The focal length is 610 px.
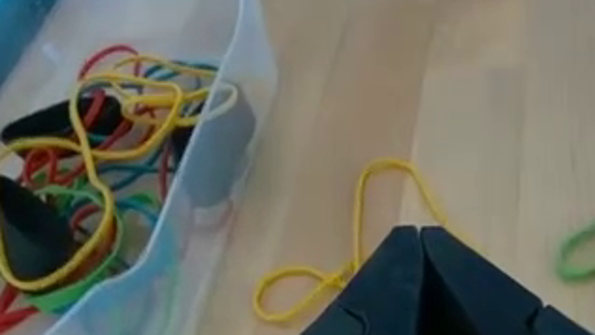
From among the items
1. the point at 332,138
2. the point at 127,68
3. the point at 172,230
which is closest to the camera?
the point at 172,230

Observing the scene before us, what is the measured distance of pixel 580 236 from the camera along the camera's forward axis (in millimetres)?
218

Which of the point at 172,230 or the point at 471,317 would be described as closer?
the point at 471,317

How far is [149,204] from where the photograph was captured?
10.47 inches

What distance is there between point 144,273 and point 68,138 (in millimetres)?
114

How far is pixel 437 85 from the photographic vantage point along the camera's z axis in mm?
277

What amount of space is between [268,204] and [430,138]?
0.075m

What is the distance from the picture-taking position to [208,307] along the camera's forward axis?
0.243 metres

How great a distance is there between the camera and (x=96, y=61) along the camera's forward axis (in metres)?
0.344

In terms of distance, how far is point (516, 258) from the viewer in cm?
22.1

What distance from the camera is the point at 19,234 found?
0.819 feet

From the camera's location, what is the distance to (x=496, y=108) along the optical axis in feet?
0.859

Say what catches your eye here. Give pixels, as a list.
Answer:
- yellow band (319, 279)

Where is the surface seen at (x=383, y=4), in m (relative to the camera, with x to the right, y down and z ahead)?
(0.046, -0.086, 0.317)

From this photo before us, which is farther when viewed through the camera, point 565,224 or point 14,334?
point 14,334

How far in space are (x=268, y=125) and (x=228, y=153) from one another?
34mm

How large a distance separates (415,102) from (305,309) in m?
0.106

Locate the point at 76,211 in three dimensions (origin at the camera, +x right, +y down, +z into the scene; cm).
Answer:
(-9.0, 1.8, 26.2)
